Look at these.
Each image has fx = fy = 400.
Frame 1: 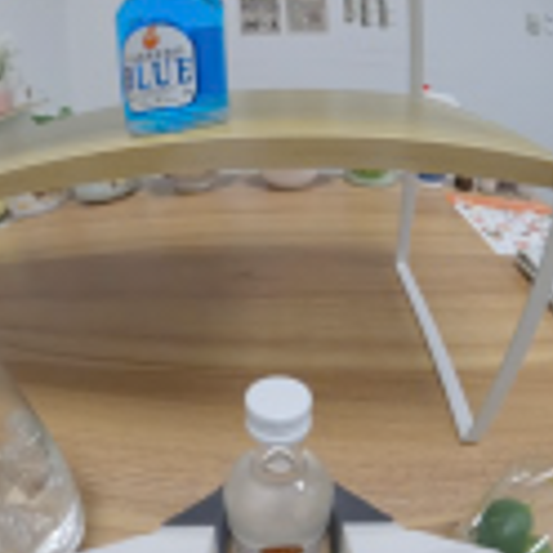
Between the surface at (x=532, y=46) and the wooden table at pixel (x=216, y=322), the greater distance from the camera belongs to the surface at (x=532, y=46).
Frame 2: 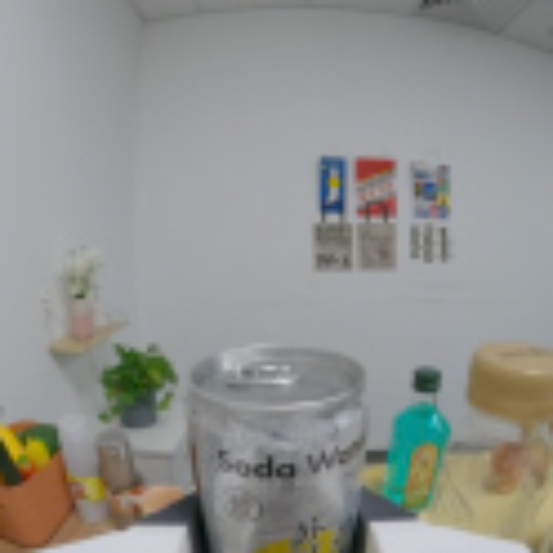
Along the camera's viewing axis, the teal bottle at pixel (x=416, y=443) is 8.4 in out.
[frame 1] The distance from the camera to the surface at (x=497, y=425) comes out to 7.7 in.
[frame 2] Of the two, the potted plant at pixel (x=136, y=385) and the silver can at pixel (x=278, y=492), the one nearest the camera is the silver can.
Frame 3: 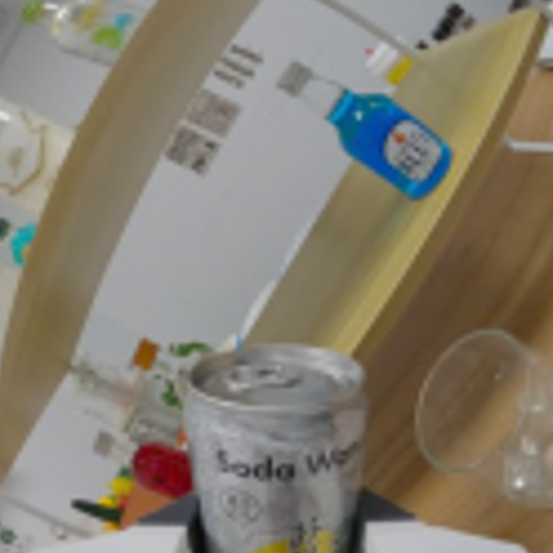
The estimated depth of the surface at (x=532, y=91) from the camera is 14.6 in.
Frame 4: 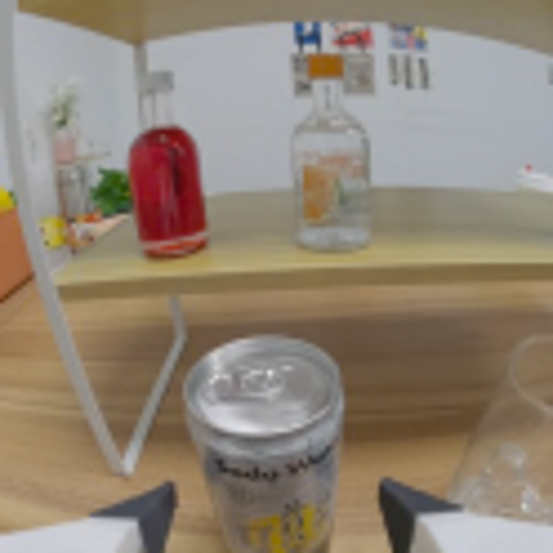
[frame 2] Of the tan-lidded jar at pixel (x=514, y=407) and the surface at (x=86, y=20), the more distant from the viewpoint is the surface at (x=86, y=20).
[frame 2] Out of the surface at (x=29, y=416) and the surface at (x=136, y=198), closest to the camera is the surface at (x=29, y=416).
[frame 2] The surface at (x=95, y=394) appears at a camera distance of 58.1 in.
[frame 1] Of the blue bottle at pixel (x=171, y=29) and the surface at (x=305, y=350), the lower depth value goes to the blue bottle at pixel (x=171, y=29).
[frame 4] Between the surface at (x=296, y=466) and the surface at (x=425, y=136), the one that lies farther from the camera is the surface at (x=425, y=136).
